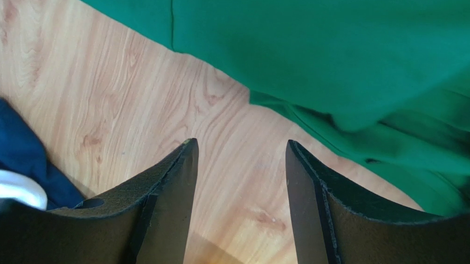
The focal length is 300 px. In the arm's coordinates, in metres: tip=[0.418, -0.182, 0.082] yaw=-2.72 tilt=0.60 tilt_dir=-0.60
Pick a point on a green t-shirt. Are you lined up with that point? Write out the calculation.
Green t-shirt: pixel (372, 33)
Spot straight below the gripper: (275, 107)
Offset right in the picture ≈ 0.055 m
Offset up in the picture ≈ 0.052 m
Picture right, in the arm's axes = (cos(yaw), sin(yaw)) = (cos(-2.72), sin(-2.72)) = (-0.912, -0.409)
Picture up, in the arm's axes = (-sin(yaw), cos(yaw)) = (0.409, -0.912)
Move = offset right × picture right + offset up × picture up = 0.055 × (-0.912, -0.409) + 0.052 × (0.409, -0.912) = (-0.029, -0.070) m
New position = tip + move = (0.418, -0.182) + (-0.029, -0.070) = (0.389, -0.252) m
Length of the move = √((-0.029)² + (-0.070)²) = 0.076 m
Lined up (within 0.02 m)? 0.076 ≥ 0.02, so no
